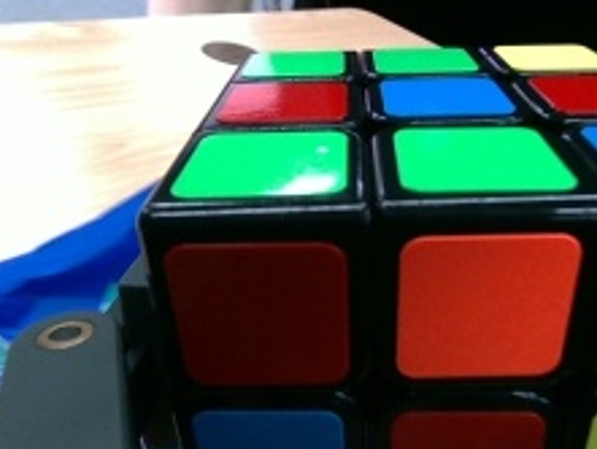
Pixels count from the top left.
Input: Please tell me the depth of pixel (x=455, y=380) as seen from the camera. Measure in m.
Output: approx. 0.065 m
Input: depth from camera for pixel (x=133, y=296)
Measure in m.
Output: approx. 0.076 m
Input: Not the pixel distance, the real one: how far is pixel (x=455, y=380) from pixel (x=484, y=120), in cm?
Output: approx. 3.2 cm
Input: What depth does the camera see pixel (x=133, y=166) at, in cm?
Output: approx. 31.3 cm
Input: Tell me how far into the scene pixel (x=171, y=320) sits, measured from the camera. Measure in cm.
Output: approx. 6.5 cm
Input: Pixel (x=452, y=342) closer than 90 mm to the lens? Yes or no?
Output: yes
